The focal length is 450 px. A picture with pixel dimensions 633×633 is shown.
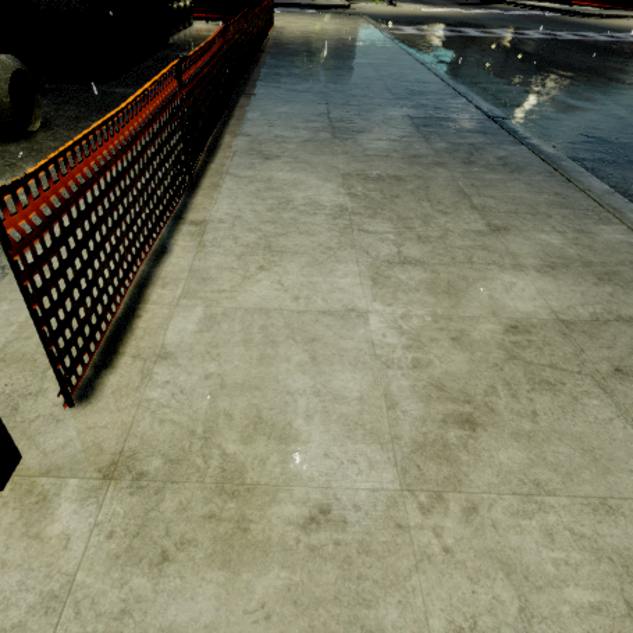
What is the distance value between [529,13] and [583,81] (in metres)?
27.3

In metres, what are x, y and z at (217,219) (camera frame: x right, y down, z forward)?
(-0.88, -0.86, 3.85)

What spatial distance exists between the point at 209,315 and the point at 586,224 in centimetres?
351

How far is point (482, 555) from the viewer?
5.80 ft

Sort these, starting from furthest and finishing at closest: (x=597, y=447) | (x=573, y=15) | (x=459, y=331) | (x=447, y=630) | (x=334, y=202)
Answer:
1. (x=573, y=15)
2. (x=334, y=202)
3. (x=459, y=331)
4. (x=597, y=447)
5. (x=447, y=630)

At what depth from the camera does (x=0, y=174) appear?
472 cm

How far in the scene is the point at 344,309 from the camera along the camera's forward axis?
294 cm

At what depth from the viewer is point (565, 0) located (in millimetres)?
40945

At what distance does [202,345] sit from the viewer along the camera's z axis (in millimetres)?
2572

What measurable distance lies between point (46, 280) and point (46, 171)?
481mm

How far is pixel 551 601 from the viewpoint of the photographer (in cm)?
166

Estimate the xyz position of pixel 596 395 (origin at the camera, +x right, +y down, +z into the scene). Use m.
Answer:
(1.48, 0.42, 2.49)

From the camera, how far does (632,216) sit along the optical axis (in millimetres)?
4329

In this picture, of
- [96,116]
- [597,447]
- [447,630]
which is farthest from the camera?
[96,116]

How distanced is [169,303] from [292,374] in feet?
3.34

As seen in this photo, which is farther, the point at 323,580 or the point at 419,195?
the point at 419,195

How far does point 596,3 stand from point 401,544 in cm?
4894

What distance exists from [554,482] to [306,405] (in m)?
1.15

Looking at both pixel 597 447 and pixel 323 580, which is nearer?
pixel 323 580

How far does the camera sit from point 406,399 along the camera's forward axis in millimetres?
2363

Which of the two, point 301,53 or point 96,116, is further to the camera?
point 301,53

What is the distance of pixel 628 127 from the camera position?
8075 mm

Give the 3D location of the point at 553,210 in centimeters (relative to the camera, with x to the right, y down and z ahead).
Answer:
(224, -101, 439)
